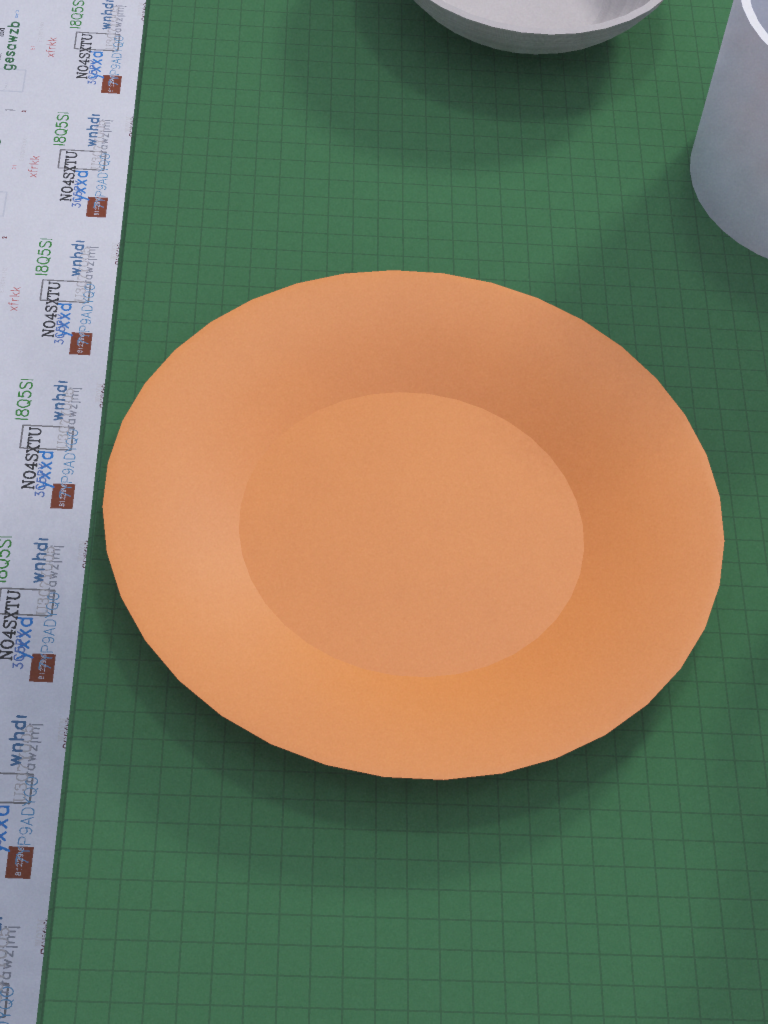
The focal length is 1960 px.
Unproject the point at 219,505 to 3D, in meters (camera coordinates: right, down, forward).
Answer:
(-0.050, -0.002, 0.596)

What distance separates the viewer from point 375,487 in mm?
607

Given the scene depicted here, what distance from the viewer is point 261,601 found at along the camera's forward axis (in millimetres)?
579

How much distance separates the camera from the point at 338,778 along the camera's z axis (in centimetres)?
55.2

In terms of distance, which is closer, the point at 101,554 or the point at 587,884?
the point at 587,884

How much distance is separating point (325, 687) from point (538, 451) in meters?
0.114

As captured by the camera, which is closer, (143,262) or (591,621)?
(591,621)

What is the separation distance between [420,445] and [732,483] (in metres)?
0.100

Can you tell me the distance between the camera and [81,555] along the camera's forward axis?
5.169ft

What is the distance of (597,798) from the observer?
0.555 m

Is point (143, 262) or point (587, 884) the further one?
point (143, 262)

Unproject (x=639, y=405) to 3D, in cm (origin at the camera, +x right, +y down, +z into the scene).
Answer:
(8.1, -3.4, 61.9)

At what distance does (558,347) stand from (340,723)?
0.156 metres

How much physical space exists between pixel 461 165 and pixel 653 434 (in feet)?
0.464

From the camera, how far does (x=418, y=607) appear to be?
1.912 feet

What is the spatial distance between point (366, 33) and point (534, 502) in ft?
0.731

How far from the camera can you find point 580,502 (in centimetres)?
60.9

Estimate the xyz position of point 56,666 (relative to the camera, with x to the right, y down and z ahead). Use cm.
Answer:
(-25.3, 11.9, 151.5)

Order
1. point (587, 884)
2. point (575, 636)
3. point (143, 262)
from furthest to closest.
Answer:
1. point (143, 262)
2. point (575, 636)
3. point (587, 884)

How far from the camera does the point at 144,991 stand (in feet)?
1.681

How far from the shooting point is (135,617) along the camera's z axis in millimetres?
558

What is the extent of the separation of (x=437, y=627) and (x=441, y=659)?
11 millimetres

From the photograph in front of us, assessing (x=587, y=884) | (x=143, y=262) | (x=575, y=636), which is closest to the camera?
(x=587, y=884)
